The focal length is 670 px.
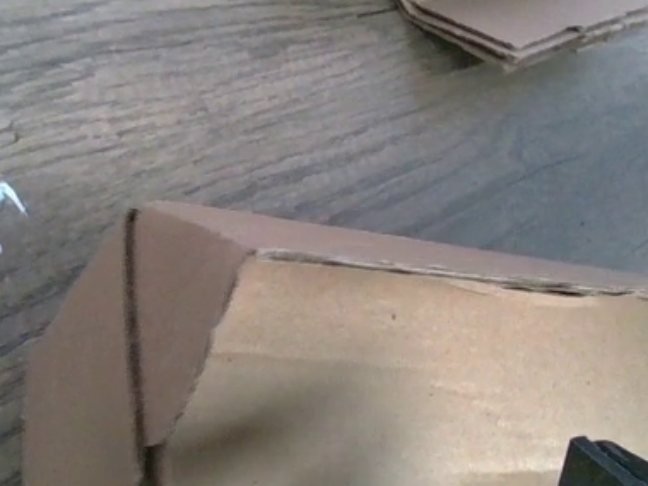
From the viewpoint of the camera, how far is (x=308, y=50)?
0.955 ft

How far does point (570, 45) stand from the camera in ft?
1.12

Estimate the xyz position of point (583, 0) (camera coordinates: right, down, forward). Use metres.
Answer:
(0.146, -0.137, 0.388)

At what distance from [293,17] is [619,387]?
0.20 metres

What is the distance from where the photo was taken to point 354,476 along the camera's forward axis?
0.374 ft

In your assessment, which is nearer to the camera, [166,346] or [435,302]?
[166,346]

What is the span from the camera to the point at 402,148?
0.30 m

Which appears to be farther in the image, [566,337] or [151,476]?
[566,337]

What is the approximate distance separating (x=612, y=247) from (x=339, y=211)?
173mm

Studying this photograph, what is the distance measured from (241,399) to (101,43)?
0.17 meters

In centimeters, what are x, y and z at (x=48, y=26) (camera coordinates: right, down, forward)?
(-9.5, -7.5, 22.4)

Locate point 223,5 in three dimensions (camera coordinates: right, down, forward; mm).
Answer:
(-42, -98, 273)

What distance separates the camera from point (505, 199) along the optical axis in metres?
0.33

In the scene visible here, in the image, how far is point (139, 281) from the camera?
0.11 meters

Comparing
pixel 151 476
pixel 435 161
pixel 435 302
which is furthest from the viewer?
pixel 435 161

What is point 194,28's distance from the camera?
0.26m

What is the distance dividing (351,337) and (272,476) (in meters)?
0.03

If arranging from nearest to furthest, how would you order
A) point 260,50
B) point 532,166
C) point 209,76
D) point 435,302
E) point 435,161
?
point 435,302 < point 209,76 < point 260,50 < point 435,161 < point 532,166

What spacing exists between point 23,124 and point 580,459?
0.18 m

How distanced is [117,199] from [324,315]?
119 mm

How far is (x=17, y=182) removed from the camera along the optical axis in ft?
0.65

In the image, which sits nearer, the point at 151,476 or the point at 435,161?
the point at 151,476

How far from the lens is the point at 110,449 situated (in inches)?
4.39
